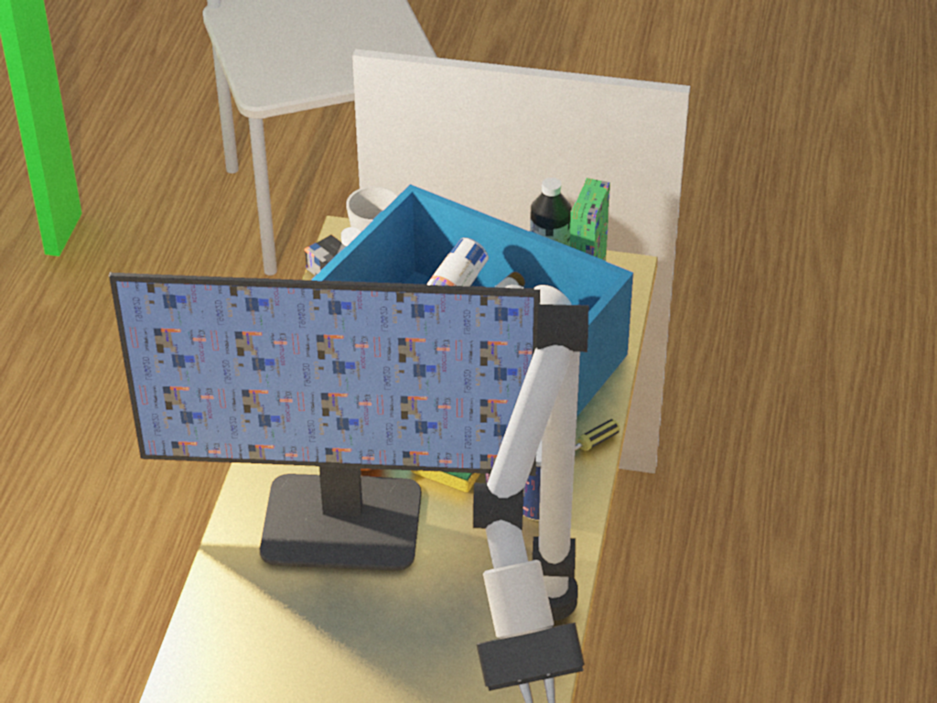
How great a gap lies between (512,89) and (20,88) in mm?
1260

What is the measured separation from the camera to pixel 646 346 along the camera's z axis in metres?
3.762

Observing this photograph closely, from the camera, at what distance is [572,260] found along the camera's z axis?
3018 mm

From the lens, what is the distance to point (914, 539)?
152.17 inches

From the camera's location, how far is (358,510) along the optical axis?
2.837 m

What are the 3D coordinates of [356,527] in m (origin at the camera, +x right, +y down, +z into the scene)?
(-0.159, 0.250, 2.831)

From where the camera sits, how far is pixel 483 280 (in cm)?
315.9

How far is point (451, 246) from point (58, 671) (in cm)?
115.4

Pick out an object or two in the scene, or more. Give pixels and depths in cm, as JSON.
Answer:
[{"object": "screwdriver", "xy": [597, 435], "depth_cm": 294.1}]

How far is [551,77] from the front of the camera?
11.092ft

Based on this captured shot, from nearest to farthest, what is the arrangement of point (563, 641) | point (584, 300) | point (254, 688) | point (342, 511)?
1. point (563, 641)
2. point (254, 688)
3. point (342, 511)
4. point (584, 300)

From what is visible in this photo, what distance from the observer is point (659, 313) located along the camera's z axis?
3.698 metres

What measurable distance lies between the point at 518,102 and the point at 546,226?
356mm

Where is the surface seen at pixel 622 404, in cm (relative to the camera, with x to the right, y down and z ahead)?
(23.3, 8.0, 302.0)

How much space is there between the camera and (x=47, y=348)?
4.266 m

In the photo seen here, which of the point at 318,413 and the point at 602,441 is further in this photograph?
the point at 602,441

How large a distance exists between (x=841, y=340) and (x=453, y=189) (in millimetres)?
1103

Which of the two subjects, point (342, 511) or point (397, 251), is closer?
point (342, 511)
